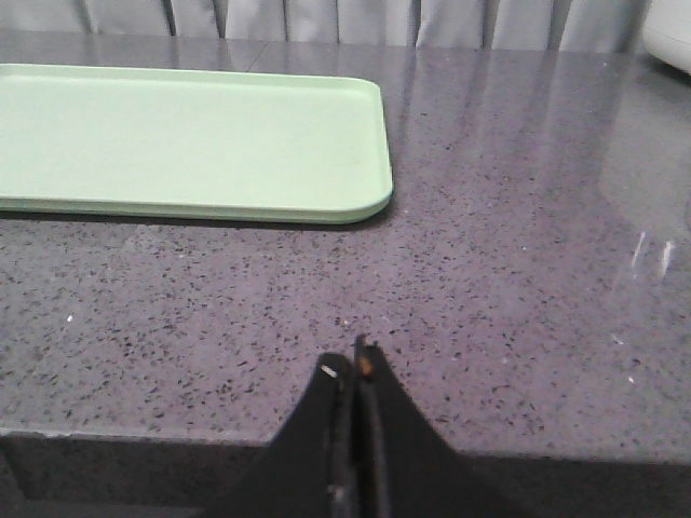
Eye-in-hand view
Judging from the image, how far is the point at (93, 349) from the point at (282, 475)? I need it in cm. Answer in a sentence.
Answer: That's roughly 16.5 cm.
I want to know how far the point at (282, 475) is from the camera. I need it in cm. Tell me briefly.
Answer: About 7.0 cm.
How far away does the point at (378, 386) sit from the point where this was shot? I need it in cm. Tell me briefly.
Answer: Roughly 9.4 cm from the viewpoint.
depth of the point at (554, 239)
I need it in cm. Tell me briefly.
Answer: Maybe 29.1 cm.
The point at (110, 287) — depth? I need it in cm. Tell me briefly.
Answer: Approximately 24.2 cm.
